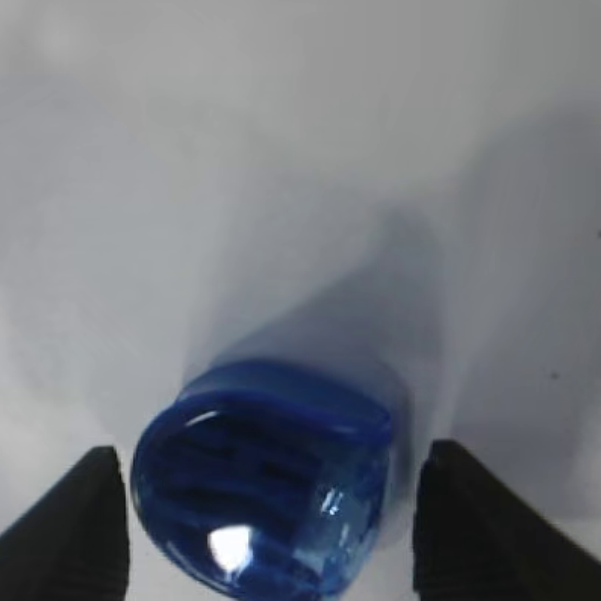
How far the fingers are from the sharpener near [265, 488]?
Roughly 0.6 cm.
